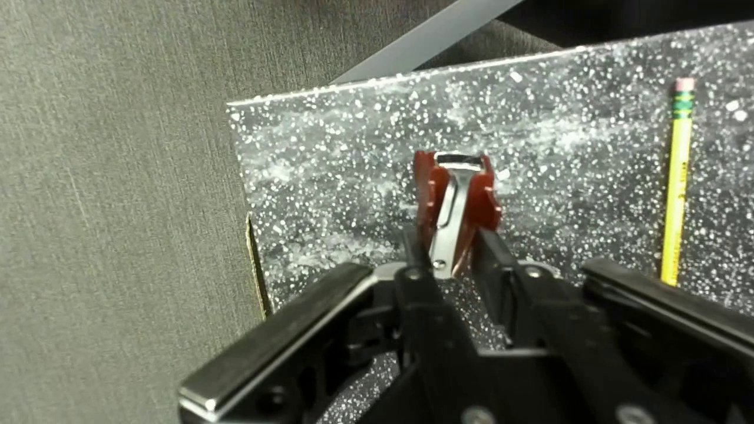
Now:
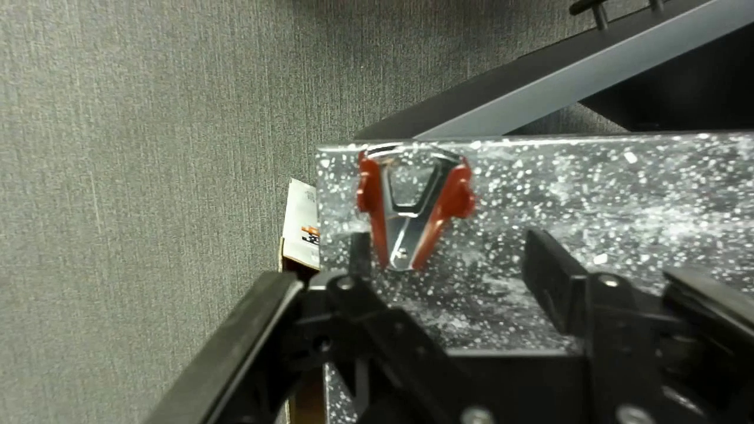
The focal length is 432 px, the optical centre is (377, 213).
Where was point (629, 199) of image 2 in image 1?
[521, 116]
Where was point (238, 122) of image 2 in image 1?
[205, 100]
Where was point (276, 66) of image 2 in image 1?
[235, 37]
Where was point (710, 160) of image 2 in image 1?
[590, 70]
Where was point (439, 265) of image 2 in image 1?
[358, 198]
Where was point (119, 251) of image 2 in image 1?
[110, 242]
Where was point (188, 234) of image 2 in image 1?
[174, 217]
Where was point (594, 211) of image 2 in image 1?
[491, 131]
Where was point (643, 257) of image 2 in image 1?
[542, 168]
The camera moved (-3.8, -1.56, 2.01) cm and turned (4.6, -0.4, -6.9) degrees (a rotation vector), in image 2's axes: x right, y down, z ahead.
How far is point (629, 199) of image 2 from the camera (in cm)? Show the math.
Same point in image 1: (521, 116)
Lens distortion: small
With the camera's turn undone = (521, 116) rotated by (-4.6, 0.4, 6.9) degrees = (531, 169)
Shift in x = 531 - 629 = -98 px
Pixels from centre = 531 - 377 = 154 px
Depth = (focal length × move right - pixels from centre × move ahead) / shift = (432 × (-3.8) - 154 × 2.01) / (-98) = (-1641.6 - 309.54) / (-98) = -1951.14 / (-98) = 19.9 cm
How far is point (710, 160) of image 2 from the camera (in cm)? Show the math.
Same point in image 1: (590, 70)
Lens distortion: small
With the camera's turn undone = (590, 70) rotated by (-4.6, 0.4, 6.9) degrees = (603, 133)
Shift in x = 603 - 710 = -107 px
Pixels from centre = 603 - 377 = 226 px
Depth = (focal length × move right - pixels from centre × move ahead) / shift = (432 × (-3.8) - 226 × 2.01) / (-107) = (-1641.6 - 454.26) / (-107) = -2095.86 / (-107) = 19.6 cm
